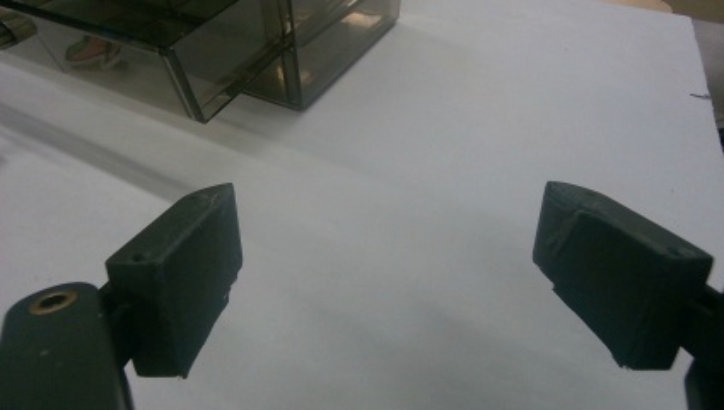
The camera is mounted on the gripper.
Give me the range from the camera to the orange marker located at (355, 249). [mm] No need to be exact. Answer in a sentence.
This photo doesn't show any orange marker.
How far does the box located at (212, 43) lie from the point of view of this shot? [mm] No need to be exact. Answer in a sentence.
The camera is 136 millimeters from the box located at (212, 43).
